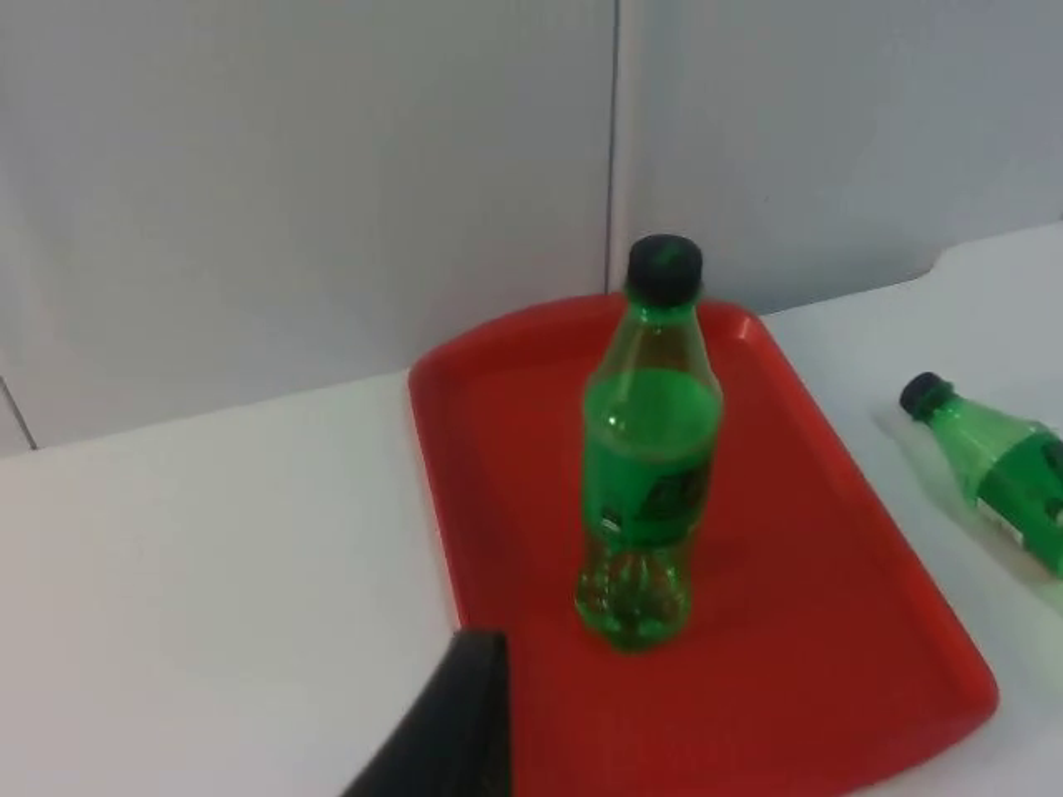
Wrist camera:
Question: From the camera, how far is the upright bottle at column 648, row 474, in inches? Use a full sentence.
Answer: The upright bottle at column 648, row 474 sits 17.2 in from the camera.

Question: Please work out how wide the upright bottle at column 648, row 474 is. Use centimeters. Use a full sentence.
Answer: Edge to edge, the upright bottle at column 648, row 474 spans 5.7 cm.

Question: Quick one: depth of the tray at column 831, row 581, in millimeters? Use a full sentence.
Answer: The tray at column 831, row 581 sits 574 mm from the camera.

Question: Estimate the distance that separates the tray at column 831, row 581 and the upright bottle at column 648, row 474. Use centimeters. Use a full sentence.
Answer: distance from the tray at column 831, row 581 to the upright bottle at column 648, row 474 is roughly 19.3 cm

